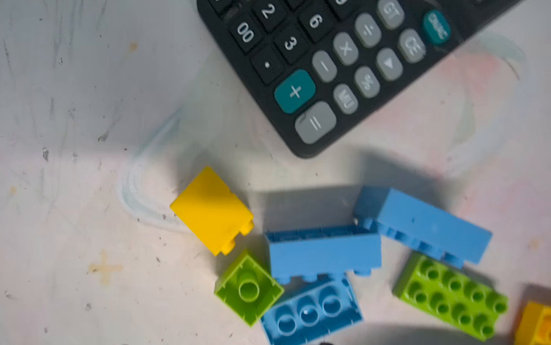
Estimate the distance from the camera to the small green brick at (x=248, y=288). 0.165 meters
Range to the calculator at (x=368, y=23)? 0.164 meters
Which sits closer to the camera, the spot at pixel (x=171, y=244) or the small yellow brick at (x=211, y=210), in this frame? The small yellow brick at (x=211, y=210)
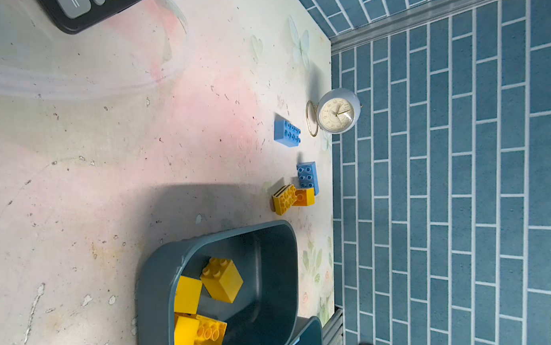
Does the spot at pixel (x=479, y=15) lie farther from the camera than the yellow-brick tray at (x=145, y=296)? Yes
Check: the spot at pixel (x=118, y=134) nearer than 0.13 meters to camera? No
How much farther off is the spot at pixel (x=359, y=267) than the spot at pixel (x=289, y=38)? 0.249 meters
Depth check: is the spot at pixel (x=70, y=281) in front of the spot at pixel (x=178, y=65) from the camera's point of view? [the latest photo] Yes
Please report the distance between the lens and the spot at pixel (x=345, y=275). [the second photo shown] 0.847 meters
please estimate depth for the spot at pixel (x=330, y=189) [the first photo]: 0.191 meters
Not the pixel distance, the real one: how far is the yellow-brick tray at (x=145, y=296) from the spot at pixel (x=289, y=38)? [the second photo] 0.526 meters
